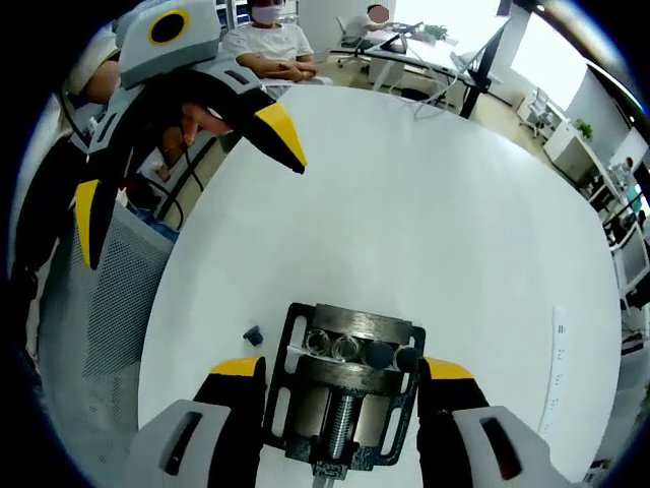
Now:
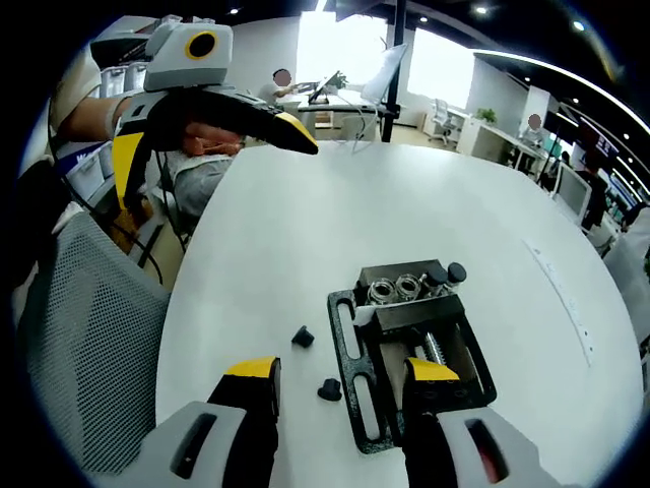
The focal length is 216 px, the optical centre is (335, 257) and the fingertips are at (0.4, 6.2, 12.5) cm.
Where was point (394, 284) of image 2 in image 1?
[333, 341]
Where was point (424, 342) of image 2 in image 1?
[340, 401]
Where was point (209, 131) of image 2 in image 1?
[199, 115]
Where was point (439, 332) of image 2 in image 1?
[358, 399]
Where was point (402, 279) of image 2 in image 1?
[341, 341]
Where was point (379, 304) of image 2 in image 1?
[308, 353]
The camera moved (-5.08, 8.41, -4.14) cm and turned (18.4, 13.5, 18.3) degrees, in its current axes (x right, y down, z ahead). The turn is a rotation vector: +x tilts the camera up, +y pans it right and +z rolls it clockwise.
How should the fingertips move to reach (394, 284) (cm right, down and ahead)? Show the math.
Match in image 1: (333, 341)
Lens distortion: small
Without the rotation = (333, 341) rotated by (-18.4, -13.5, -18.3) degrees = (322, 442)
Disparity in y = 442 - 284 = 158 px
Pixels from centre = 442 - 257 = 185 px
Depth = (focal length * move down - pixels from centre * move ahead) / disparity = (216 * 8.41 - 185 * (-4.14)) / 158 = (1816.56 - (-765.9)) / 158 = 2582.46 / 158 = 16.3 cm
Right of the camera = (x - centre x) * depth / focal length = (394 - 335) * 16.3 / 216 = 4.5 cm
Down from the camera = (y - centre y) * depth / focal length = (284 - 257) * 16.3 / 216 = 2.0 cm
From the fingertips = (right, down, depth) - fingertips = (4.5, 2.0, 16.3) - (0.4, 6.2, 12.5) = (4.1, -4.2, 3.8) cm
Between the fingers? no
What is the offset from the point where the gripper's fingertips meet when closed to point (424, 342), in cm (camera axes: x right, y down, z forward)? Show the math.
Match in image 1: (340, 401)
Lens distortion: too large to triangulate
Depth by eye: about 14.6 cm
Right of the camera: about 6.7 cm
Down from the camera: about 6.4 cm
From the fingertips = (right, down, depth) - fingertips = (6.7, 6.4, 14.6) - (0.4, 6.2, 12.5) = (6.3, 0.2, 2.1) cm
Between the fingers? no
